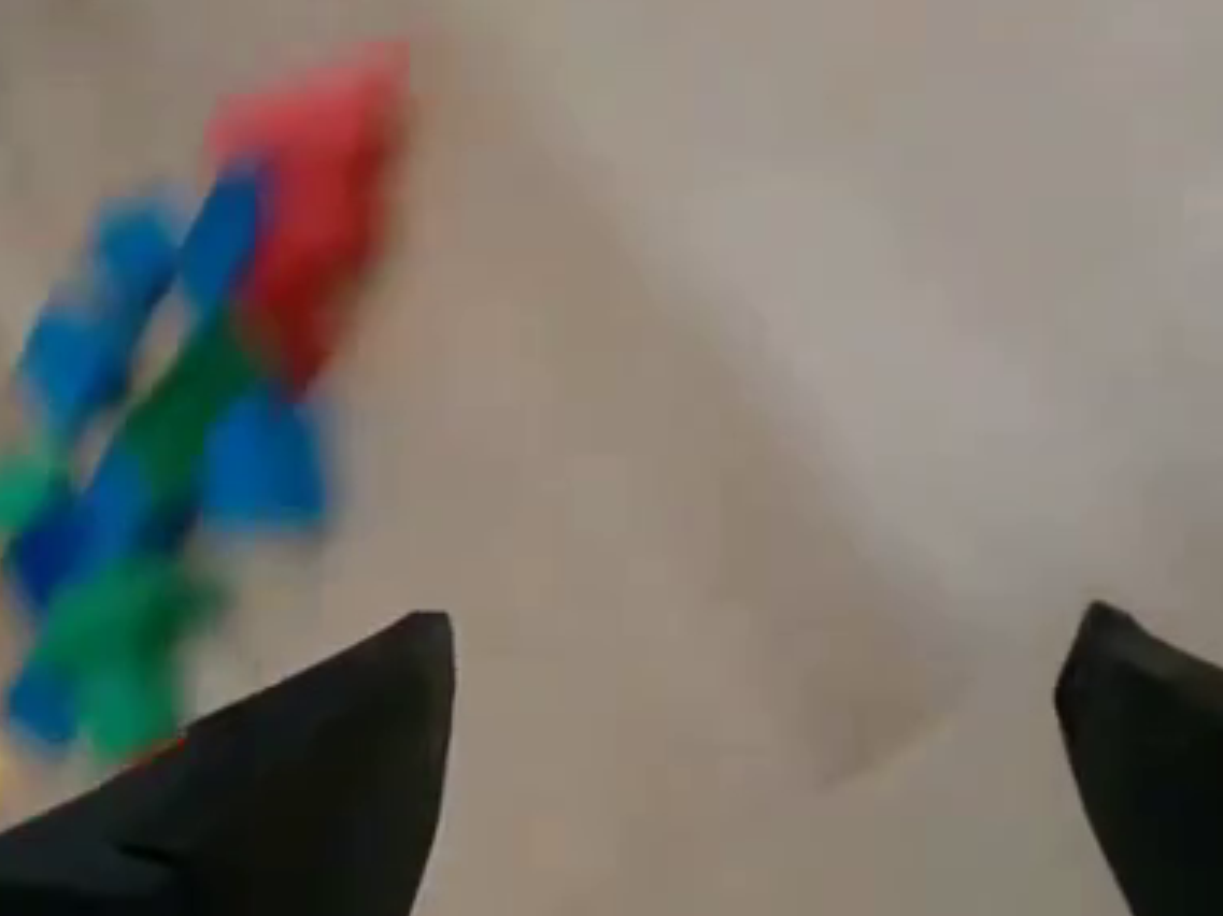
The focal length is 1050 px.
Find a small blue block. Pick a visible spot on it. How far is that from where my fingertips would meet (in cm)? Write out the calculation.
Where the fingertips would meet: pixel (771, 649), depth ≈ 10.9 cm
Small blue block: pixel (221, 243), depth ≈ 33.5 cm
Ahead = object depth - fingertip depth = 33.5 - 10.9 = 22.6 cm
Right of the fingertips ≈ -15.5 cm
Down from the fingertips ≈ -9.2 cm
Distance = √(ahead² + right² + down²) = √(22.6² + (-15.5)² + (-9.2)²) = 28.9 cm
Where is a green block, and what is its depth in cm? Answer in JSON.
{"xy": [211, 372], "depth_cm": 32.5}
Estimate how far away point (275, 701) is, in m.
0.081
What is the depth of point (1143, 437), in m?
0.220
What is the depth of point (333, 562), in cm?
32.6
